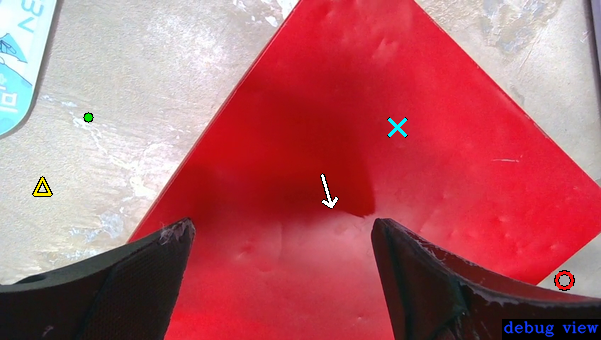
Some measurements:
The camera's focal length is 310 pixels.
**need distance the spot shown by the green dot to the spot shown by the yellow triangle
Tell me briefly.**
About 5.7 centimeters.

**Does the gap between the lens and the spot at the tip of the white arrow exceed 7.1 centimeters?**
yes

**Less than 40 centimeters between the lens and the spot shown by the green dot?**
yes

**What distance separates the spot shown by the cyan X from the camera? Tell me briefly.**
About 16.2 centimeters from the camera.

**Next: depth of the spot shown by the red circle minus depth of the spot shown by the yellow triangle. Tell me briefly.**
10.0 centimeters more distance.

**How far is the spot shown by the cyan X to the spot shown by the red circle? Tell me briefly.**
About 28.0 centimeters apart.

